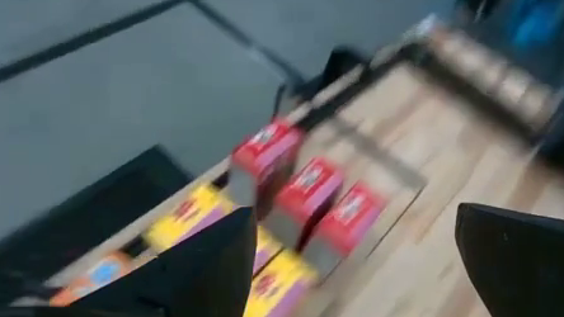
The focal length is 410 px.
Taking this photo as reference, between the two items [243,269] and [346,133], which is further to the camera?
[346,133]

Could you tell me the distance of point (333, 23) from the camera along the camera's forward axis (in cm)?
218.3

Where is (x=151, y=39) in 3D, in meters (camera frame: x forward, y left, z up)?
(1.925, 0.589, 0.543)

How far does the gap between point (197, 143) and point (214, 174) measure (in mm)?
1079

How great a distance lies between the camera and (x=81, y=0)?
2001mm

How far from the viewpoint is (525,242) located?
7.4 cm

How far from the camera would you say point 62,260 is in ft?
2.502

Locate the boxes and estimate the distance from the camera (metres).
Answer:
(314,195), 0.407 metres

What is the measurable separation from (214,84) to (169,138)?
34.3 cm

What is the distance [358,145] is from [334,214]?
0.296 meters

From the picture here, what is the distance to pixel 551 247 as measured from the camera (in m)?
0.070

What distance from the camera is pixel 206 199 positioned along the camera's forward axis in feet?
1.274

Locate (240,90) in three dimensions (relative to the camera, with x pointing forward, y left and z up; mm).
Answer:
(1821, 176, 298)

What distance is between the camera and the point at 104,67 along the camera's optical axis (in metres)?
1.789

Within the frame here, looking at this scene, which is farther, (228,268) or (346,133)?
(346,133)

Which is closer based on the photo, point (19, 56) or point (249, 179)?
point (249, 179)

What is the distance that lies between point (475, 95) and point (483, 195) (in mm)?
236

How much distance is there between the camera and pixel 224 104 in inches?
69.44
